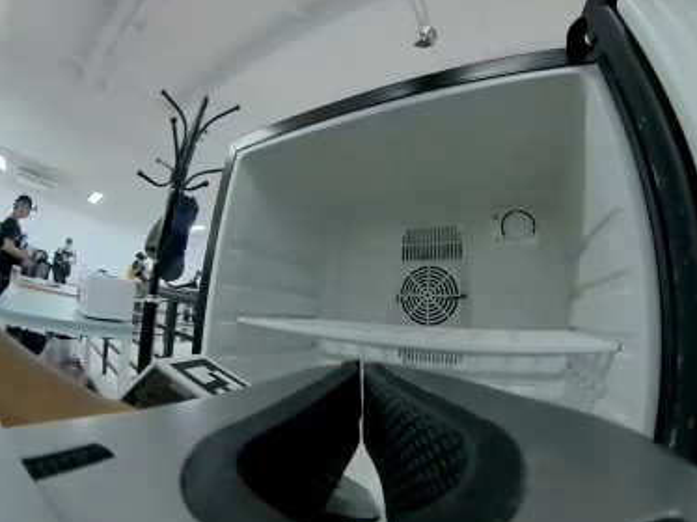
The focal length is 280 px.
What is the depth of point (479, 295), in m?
0.361
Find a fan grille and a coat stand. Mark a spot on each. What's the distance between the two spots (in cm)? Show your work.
Fan grille: at (431, 295), depth ≈ 39.1 cm
Coat stand: at (185, 163), depth ≈ 101.2 cm
Gap in the image plane ≈ 87.2 cm
Depth gap = 101.2 − 39.1 = 62.1 cm
Total distance = √(gap in the image plane² + depth gap²) = √(87.2² + 62.1²) = 107.1 cm
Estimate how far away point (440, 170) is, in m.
0.332
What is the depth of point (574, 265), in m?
0.271
